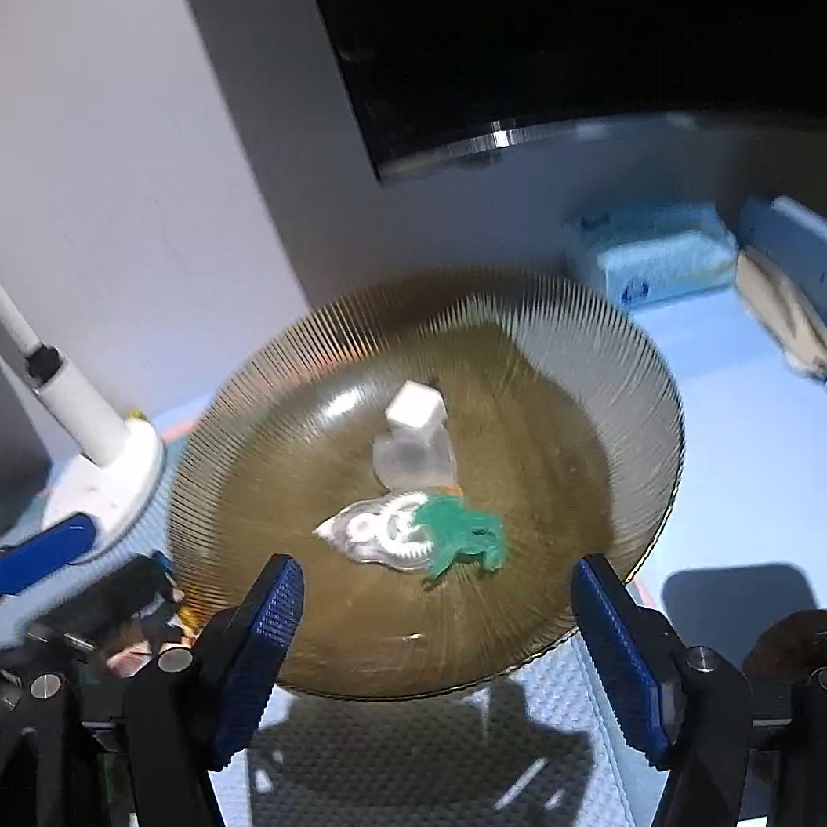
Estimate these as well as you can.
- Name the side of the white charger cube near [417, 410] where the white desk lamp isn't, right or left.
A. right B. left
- A. right
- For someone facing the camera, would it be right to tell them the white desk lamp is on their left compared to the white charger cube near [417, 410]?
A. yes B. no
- B. no
